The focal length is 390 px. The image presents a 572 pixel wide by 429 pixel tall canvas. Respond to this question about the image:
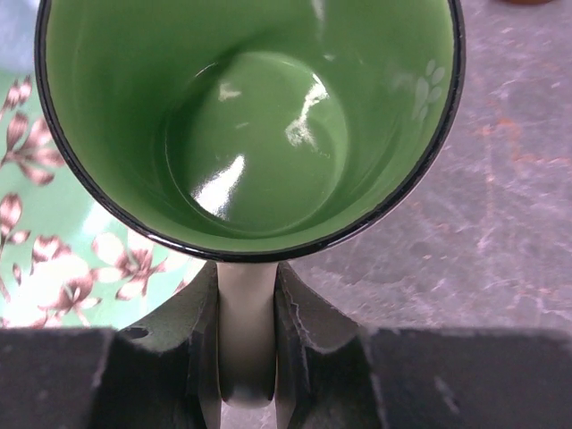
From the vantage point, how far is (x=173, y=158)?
5.95 inches

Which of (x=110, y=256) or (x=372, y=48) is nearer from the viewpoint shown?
(x=372, y=48)

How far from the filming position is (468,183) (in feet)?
0.881

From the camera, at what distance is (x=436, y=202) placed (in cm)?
26.5

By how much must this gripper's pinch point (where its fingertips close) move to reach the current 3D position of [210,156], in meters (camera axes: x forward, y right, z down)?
(0.006, -0.016, -0.041)

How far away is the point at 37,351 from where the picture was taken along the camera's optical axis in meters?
0.031

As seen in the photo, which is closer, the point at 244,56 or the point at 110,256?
the point at 244,56

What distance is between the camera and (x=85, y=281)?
0.223 meters

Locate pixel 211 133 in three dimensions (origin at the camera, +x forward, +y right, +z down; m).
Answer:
(0.155, -0.030, -0.033)

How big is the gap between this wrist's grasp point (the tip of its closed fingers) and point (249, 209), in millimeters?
20

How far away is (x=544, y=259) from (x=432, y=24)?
0.237 m

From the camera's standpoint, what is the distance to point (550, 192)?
27.8 centimetres

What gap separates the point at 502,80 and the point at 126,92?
0.254m

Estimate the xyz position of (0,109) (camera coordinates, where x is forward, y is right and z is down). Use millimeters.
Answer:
(215, -171, -63)

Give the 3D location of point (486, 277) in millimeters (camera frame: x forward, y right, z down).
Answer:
(270, 134, 42)

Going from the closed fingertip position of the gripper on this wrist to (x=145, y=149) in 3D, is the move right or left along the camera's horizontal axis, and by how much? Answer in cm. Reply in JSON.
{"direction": "left", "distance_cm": 3.5}

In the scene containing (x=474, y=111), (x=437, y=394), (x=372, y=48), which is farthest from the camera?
(x=474, y=111)

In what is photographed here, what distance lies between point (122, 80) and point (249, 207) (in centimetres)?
6.5

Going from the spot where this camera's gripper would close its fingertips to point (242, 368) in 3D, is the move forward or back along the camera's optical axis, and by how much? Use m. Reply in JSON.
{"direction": "back", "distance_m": 0.043}

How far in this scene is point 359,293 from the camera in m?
0.256

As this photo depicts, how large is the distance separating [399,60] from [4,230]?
231 millimetres

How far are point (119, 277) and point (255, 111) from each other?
13.9cm

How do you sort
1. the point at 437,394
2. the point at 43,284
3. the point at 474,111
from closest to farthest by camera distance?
1. the point at 437,394
2. the point at 43,284
3. the point at 474,111

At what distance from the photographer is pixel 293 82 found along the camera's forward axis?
157 millimetres

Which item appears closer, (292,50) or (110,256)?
(292,50)

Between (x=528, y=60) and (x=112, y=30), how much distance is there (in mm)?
278

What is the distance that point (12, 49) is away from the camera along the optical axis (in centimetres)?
18.8
